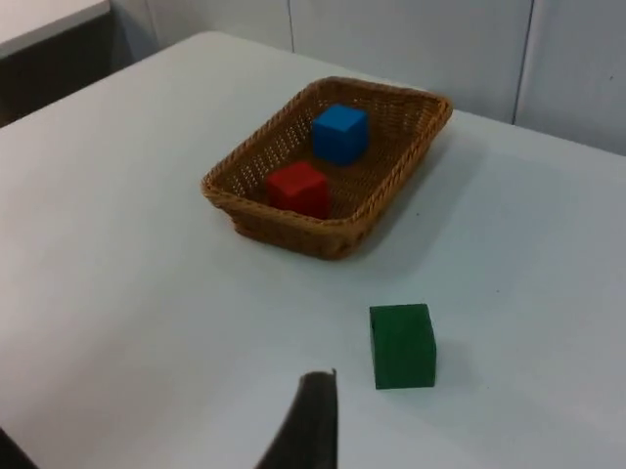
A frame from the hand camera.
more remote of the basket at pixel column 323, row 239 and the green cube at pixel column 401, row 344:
The basket.
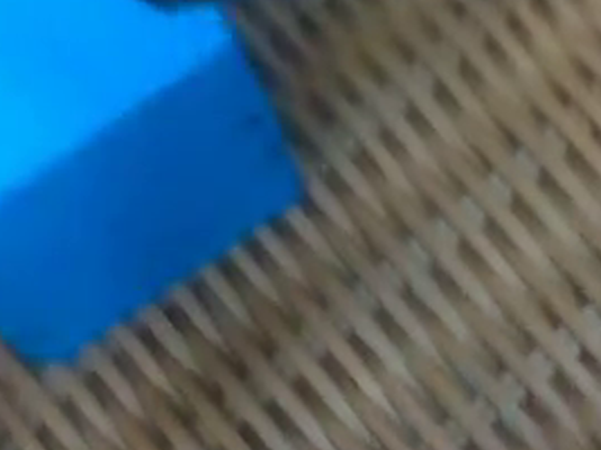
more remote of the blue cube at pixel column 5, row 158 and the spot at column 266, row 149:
The spot at column 266, row 149.
